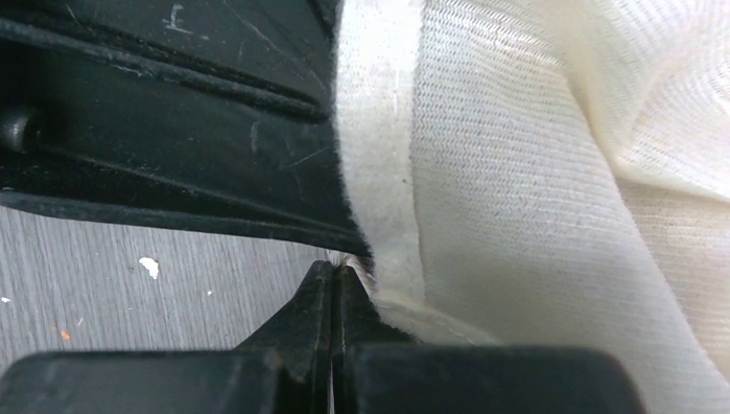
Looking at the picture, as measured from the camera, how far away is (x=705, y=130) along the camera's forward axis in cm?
6.5

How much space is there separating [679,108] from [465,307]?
4.1 cm

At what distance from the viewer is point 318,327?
9.0 centimetres

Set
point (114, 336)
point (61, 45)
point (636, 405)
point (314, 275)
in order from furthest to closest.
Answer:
1. point (114, 336)
2. point (314, 275)
3. point (61, 45)
4. point (636, 405)

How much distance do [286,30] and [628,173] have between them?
0.054 m

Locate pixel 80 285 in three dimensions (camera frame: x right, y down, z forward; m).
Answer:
(-0.119, 0.033, 0.181)

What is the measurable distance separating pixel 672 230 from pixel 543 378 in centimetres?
4.7

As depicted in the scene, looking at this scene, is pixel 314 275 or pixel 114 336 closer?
pixel 314 275

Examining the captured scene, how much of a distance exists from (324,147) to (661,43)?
48 millimetres

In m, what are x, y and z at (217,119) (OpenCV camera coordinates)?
(-0.023, -0.014, 0.071)

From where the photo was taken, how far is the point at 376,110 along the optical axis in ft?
0.208

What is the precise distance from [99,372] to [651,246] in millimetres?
72

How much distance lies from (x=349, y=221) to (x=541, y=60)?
39mm

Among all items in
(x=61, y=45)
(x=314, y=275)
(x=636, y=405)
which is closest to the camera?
(x=636, y=405)

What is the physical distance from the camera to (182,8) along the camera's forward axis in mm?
64

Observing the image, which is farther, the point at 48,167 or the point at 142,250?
the point at 142,250

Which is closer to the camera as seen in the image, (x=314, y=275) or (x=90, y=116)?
(x=90, y=116)

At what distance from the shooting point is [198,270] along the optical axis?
184 millimetres

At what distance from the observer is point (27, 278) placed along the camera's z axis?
0.180 meters

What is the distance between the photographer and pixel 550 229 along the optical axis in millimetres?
61

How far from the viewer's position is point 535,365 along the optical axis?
3.4 centimetres

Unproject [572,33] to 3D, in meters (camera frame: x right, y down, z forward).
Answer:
(0.028, -0.023, 0.063)

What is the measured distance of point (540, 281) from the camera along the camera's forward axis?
0.063 m
